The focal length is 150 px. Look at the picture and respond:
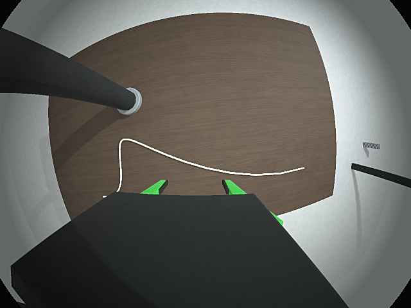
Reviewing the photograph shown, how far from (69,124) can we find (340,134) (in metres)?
2.464

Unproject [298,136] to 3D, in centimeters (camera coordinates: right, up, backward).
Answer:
(33.5, 6.3, -46.1)

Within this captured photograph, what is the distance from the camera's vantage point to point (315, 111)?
45.0cm

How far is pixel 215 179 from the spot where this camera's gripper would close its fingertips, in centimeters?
30.8

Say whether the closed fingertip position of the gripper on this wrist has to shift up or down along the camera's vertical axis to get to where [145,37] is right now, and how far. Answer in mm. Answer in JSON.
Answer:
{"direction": "up", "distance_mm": 455}

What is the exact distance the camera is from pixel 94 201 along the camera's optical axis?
1.546 feet

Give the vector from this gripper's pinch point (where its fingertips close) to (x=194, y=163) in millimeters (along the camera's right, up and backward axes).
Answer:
(-21, 2, -288)

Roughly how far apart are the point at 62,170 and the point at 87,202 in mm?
189

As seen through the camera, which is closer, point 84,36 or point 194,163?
point 194,163

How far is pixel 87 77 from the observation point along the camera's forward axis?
171 millimetres

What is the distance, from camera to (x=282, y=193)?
48.8cm

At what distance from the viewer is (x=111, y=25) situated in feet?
3.518

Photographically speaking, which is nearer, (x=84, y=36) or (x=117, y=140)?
(x=117, y=140)

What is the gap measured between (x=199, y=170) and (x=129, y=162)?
0.239m

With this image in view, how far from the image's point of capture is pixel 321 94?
0.441 metres

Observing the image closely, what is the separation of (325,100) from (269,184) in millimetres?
424

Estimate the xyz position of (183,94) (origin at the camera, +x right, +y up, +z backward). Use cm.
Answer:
(-6.8, 18.3, -43.2)

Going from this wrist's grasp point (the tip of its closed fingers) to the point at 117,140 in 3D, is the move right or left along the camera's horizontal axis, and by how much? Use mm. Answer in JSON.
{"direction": "left", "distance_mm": 287}

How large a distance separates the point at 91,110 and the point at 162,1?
177.8cm

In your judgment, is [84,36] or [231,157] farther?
[84,36]

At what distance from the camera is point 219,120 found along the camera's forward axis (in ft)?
1.465

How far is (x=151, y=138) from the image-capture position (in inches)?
17.62

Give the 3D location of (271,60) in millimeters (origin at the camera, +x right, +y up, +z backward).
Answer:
(233, 331, -422)

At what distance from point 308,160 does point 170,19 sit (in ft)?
2.444

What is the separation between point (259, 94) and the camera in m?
0.438
